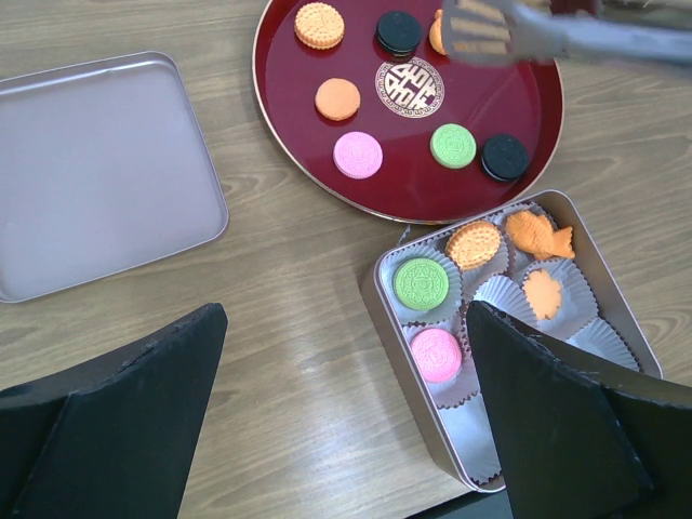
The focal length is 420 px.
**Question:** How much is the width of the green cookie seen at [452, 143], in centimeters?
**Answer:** Around 4.4 cm across.

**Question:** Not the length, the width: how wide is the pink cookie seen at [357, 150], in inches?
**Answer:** Maybe 1.7 in.

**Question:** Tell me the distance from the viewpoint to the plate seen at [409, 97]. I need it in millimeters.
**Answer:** The depth is 407 mm.

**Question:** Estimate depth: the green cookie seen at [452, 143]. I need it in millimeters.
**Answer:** About 395 mm.

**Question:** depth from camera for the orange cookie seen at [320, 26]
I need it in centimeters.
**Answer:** The orange cookie seen at [320, 26] sits about 39.7 cm away.

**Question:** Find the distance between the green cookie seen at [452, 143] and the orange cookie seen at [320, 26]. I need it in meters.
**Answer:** About 0.167 m, straight-line.

